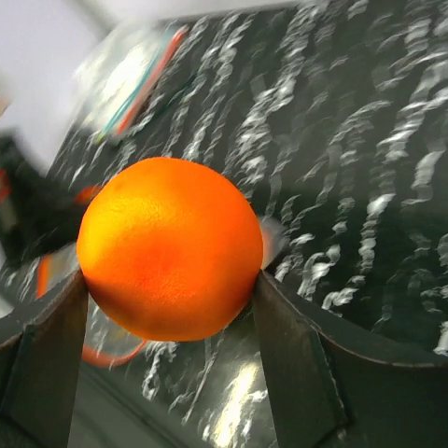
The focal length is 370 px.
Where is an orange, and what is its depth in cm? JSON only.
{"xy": [169, 247], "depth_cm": 12.5}
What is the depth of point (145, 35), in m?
0.824
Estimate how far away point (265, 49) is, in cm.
64.4
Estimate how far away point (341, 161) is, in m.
0.498
